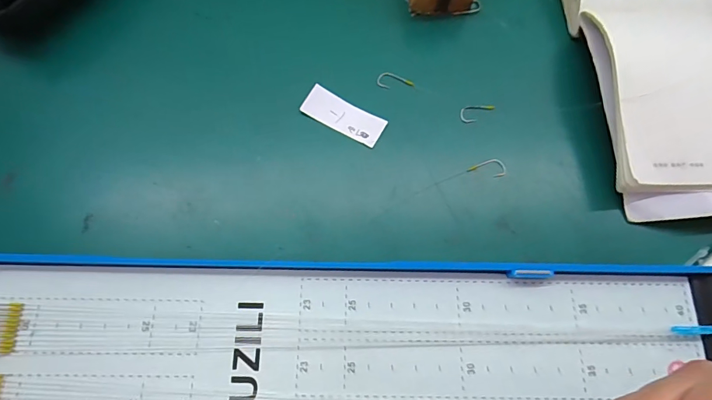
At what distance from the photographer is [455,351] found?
6.83 inches

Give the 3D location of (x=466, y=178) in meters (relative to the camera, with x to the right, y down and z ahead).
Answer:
(0.059, -0.011, 0.213)

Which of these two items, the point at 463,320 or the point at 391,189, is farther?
the point at 391,189

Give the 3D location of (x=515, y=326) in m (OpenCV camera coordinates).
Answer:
(0.070, 0.056, 0.177)

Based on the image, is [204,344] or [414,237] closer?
[204,344]

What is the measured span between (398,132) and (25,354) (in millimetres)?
198

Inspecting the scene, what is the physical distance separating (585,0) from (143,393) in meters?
0.309

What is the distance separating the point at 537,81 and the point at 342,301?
171mm

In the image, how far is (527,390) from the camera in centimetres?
16.9

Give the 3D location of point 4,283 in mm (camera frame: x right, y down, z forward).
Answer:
(-153, 36, 175)

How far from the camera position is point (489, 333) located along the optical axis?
0.176m

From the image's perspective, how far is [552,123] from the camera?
22.5 centimetres

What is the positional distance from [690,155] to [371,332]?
0.183 meters

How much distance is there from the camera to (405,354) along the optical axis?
0.173 metres

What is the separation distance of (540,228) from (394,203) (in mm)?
76

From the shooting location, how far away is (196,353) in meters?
0.171

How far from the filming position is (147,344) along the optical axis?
0.560ft

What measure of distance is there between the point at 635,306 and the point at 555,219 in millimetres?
52

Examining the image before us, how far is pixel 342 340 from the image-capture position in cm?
17.4

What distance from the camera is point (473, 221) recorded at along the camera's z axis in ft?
0.672

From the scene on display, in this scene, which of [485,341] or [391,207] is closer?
[485,341]
